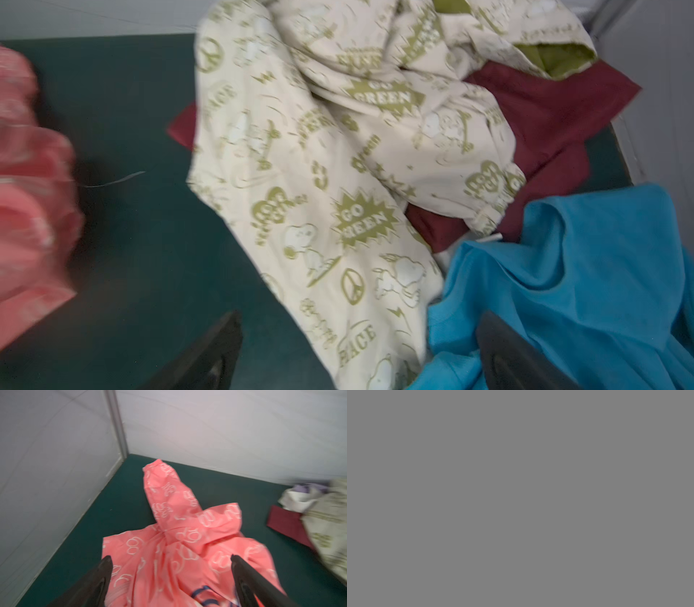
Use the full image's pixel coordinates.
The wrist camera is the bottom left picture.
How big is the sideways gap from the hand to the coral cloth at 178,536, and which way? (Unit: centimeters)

1.5 centimeters to the right

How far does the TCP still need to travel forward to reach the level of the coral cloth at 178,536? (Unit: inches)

Approximately 4.6 inches

